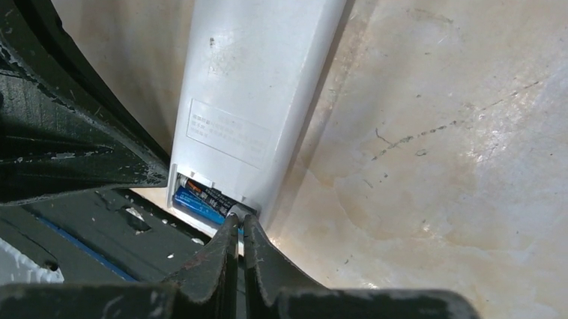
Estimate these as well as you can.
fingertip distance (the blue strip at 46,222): 18 cm
